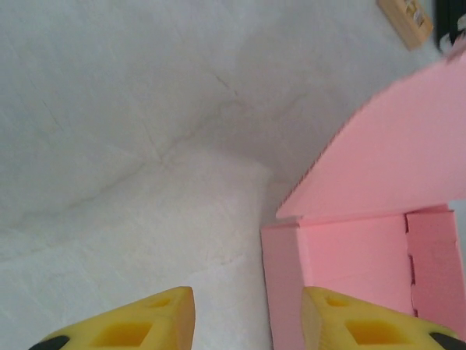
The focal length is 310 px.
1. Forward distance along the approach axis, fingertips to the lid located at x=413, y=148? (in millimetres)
61
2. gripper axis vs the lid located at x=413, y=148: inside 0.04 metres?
No.
